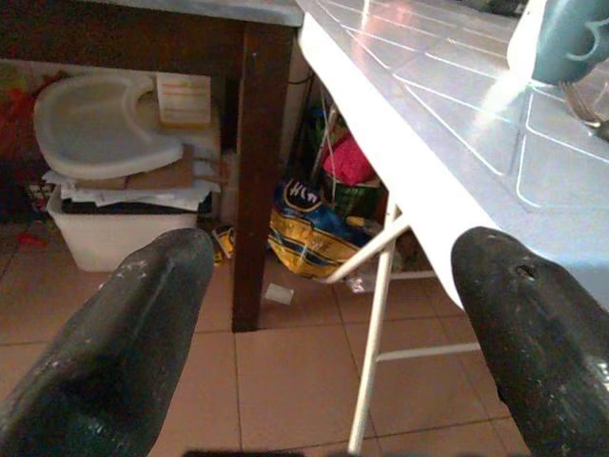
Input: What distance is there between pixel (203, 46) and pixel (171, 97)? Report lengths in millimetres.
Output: 473
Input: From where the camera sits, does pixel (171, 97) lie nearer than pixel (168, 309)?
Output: no
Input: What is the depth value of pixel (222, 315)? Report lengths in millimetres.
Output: 912
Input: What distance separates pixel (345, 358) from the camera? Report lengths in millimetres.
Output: 870
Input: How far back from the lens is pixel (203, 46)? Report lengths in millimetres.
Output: 462
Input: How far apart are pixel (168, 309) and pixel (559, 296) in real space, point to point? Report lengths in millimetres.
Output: 70
